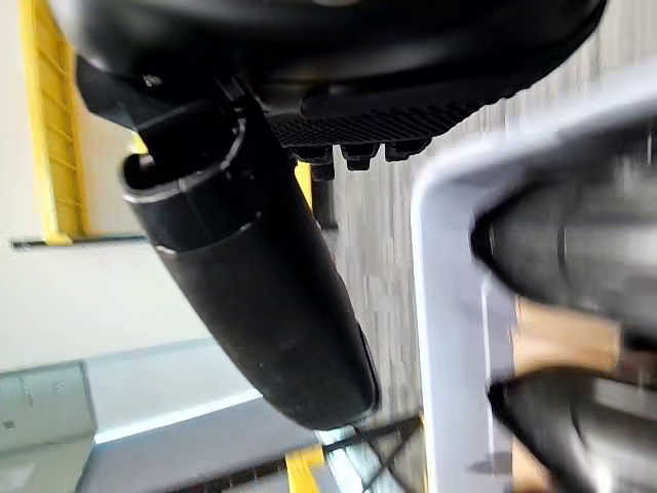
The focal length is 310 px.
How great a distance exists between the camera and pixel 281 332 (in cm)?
6.3

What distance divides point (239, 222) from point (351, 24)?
0.033 meters

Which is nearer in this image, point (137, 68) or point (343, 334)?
point (137, 68)

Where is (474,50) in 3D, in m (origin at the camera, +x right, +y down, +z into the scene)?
(0.022, -0.030, 0.047)

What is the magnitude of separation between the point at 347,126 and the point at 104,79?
0.045 meters

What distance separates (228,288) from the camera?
0.058m

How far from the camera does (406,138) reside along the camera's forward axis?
80 millimetres

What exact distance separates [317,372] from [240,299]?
26 mm

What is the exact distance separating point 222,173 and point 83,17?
0.025 meters

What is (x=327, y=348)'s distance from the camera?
69mm

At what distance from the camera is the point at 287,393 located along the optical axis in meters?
0.072

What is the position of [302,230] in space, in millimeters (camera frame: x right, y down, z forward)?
(-5, -5, 62)

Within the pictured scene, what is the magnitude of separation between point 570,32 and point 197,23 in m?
0.053

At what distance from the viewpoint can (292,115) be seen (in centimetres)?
6.1

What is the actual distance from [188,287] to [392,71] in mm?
51

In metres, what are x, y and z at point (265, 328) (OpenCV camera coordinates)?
(-0.012, 0.015, 0.062)

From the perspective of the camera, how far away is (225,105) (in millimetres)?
50

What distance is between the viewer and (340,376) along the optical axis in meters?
0.073

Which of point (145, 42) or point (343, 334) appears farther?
point (343, 334)

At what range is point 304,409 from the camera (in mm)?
76

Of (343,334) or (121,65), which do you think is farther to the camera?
(343,334)
